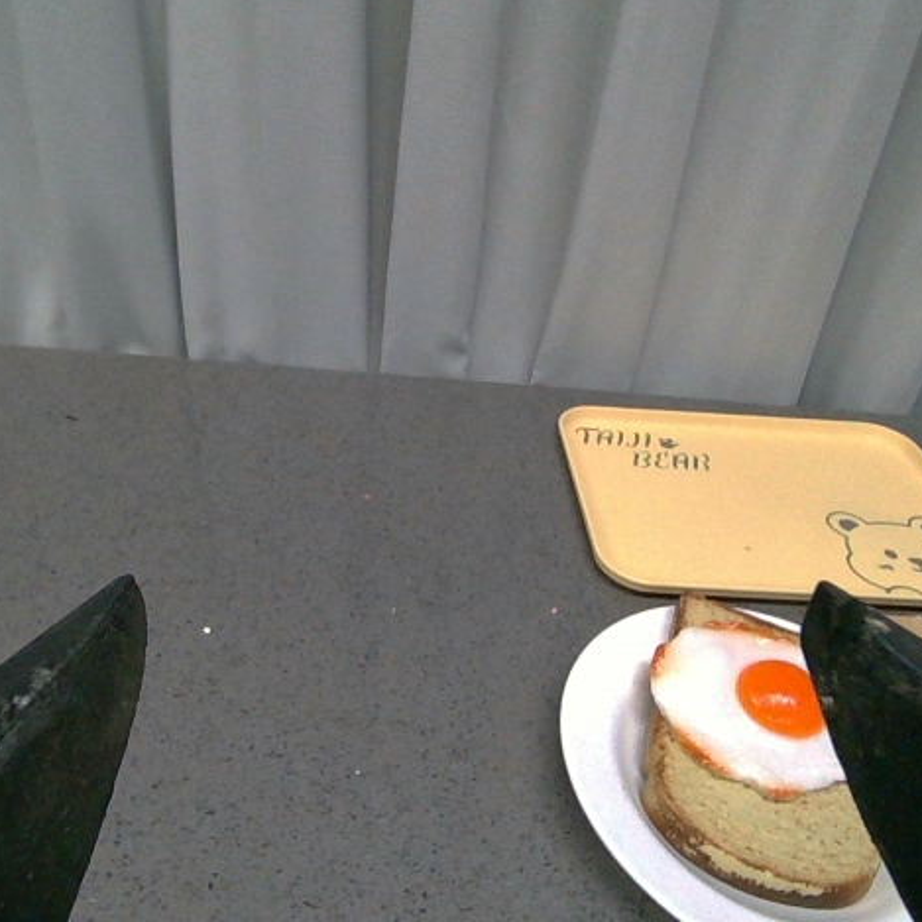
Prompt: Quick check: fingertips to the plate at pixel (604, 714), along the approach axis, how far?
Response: I'd say 20.1 centimeters.

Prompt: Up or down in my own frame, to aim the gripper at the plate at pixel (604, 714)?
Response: Move down.

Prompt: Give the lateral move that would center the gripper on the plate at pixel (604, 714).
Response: Approximately 9.7 centimeters right.

